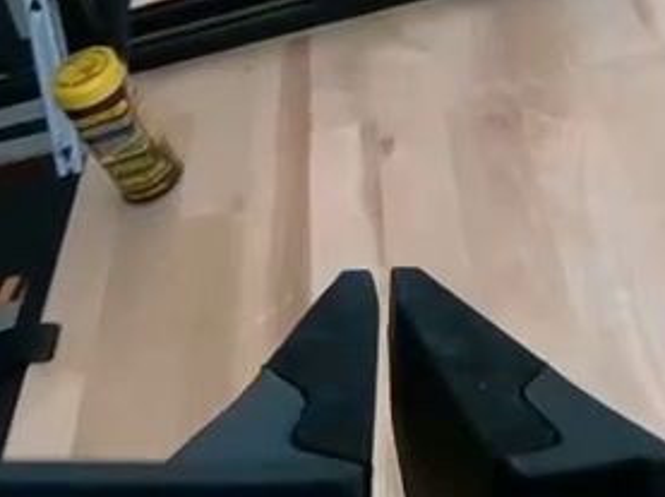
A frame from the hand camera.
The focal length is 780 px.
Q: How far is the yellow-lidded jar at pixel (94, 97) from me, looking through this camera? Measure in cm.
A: 48.0 cm
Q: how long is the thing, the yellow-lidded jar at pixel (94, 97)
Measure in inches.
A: 4.5 in
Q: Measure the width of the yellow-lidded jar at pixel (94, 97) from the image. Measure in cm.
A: 4.0 cm
